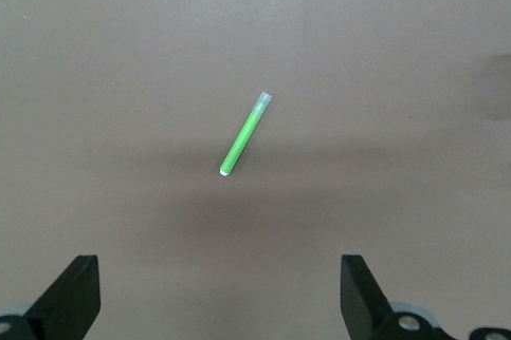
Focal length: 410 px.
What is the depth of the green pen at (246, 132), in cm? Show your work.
Actual size ≈ 13.5 cm
Edge pixels: (222, 175), (268, 93)
Apparent size = √((268 - 222)² + (175 - 93)²) = 94 px
Depth = focal length · actual size / apparent size = 410 · 13.5 / 94 = 58.9 cm
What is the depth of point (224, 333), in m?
0.64
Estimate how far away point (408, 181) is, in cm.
59.1
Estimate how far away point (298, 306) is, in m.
0.63
